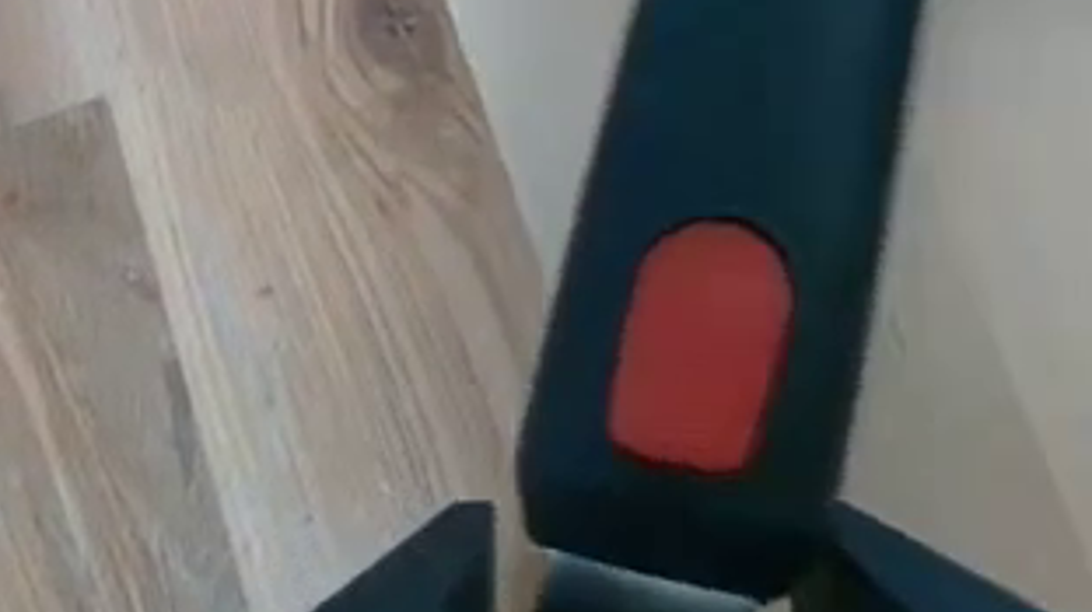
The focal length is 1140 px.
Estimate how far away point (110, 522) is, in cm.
12.9
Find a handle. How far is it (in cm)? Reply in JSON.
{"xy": [708, 319], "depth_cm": 7.9}
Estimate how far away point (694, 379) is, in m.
0.078
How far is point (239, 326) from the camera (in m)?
0.132
